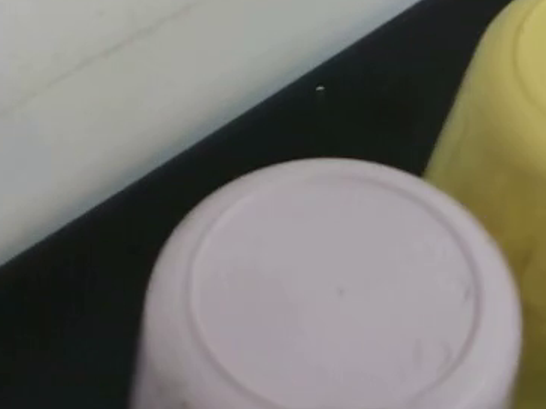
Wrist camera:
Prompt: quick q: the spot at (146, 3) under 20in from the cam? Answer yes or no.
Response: Yes

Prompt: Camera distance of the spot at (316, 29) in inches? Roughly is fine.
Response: 14in

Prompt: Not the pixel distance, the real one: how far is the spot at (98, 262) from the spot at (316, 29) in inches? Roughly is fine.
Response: 5in

